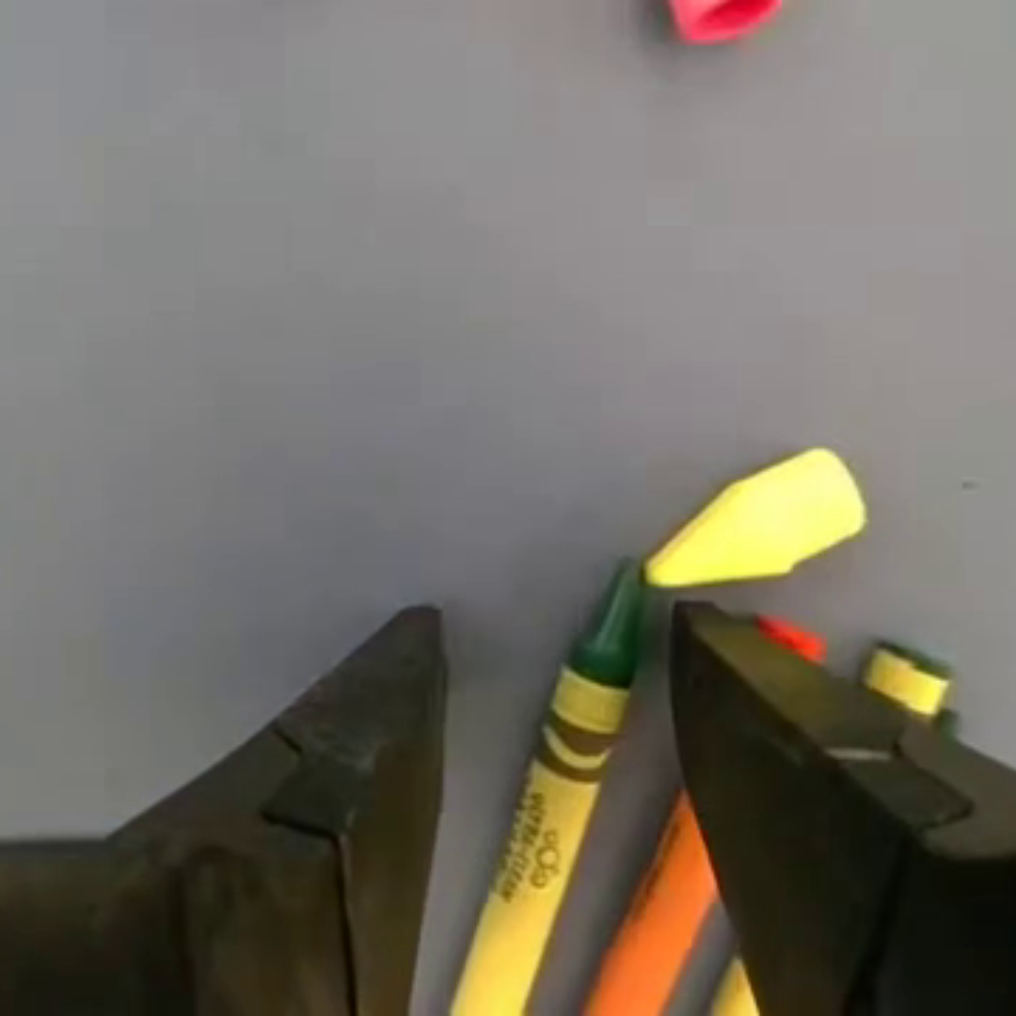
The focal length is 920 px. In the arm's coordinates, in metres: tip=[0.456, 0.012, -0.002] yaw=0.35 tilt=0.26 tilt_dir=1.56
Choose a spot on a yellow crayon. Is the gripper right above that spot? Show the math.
Yellow crayon: at (554, 777)
Spot straight below the gripper: (553, 661)
Error right in the image ≈ 0.000 m
Error up in the image ≈ -0.013 m
Image right, in the arm's axes = (cos(yaw), sin(yaw)) = (cos(0.35), sin(0.35)) = (0.939, 0.343)
Image up, in the arm's axes = (-sin(yaw), cos(yaw)) = (-0.343, 0.939)
Move = error right × image right + error up × image up = 0.000 × (0.939, 0.343) + (-0.013) × (-0.343, 0.939) = (0.004, -0.012) m
Goal = tip + move = (0.456, 0.012) + (0.004, -0.012) = (0.460, 0.000) m
Length of the move = √(0.004² + (-0.012)²) = 0.013 m
Lined up (within 0.02 m)? 0.013 < 0.02, so yes
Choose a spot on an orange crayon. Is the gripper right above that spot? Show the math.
Orange crayon: at (644, 912)
Spot straight below the gripper: (553, 661)
Error right in the image ≈ 0.012 m
Error up in the image ≈ -0.032 m
Image right, in the arm's axes = (cos(yaw), sin(yaw)) = (cos(0.35), sin(0.35)) = (0.939, 0.343)
Image up, in the arm's axes = (-sin(yaw), cos(yaw)) = (-0.343, 0.939)
Move = error right × image right + error up × image up = 0.012 × (0.939, 0.343) + (-0.032) × (-0.343, 0.939) = (0.022, -0.026) m
Goal = tip + move = (0.456, 0.012) + (0.022, -0.026) = (0.478, -0.014) m
Length of the move = √(0.022² + (-0.026)²) = 0.034 m
Lined up (within 0.02 m)? 0.034 ≥ 0.02, so no
